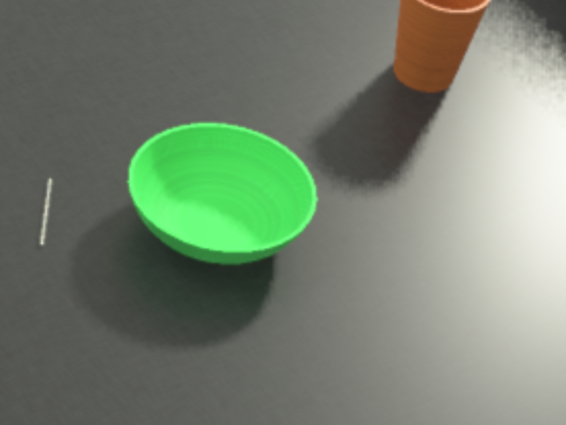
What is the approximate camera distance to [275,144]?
1.489 m

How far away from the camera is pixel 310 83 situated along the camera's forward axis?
5.303 feet

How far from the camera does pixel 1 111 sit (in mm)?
1527

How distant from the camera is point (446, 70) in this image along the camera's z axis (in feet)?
5.306

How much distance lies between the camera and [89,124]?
153.4 centimetres

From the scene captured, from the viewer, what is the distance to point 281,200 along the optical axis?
1483 mm

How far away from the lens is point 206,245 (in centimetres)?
139.6

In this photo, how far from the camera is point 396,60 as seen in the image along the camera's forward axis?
1.633m
